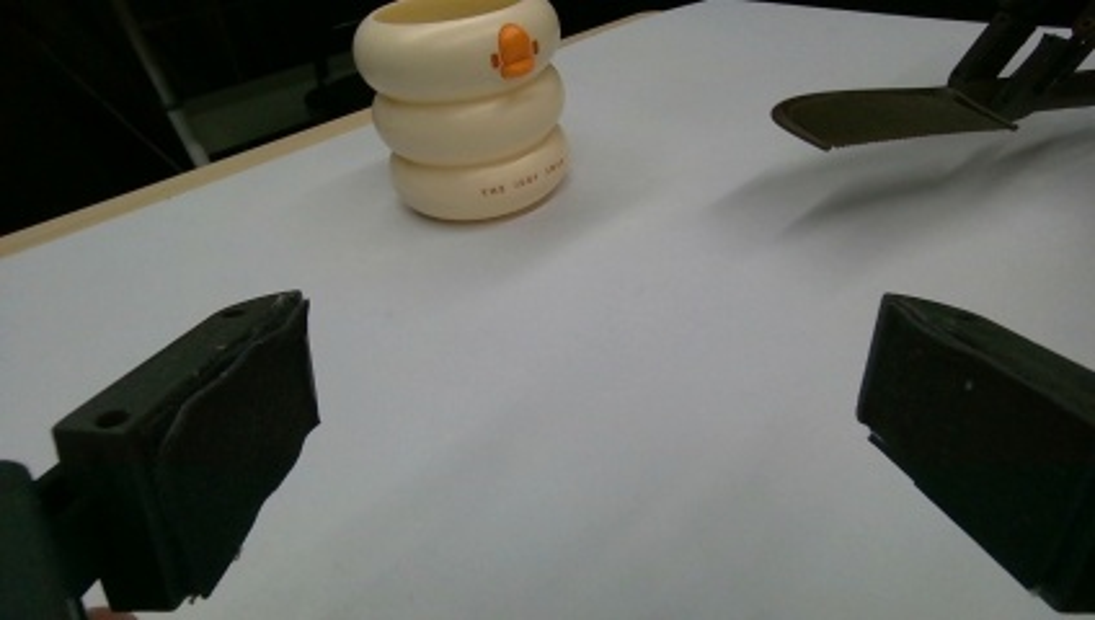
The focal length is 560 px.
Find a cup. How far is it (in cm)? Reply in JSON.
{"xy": [450, 55], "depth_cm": 24.6}
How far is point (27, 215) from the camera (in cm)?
134.2
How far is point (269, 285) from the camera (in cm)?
27.8
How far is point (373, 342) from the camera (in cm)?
23.8
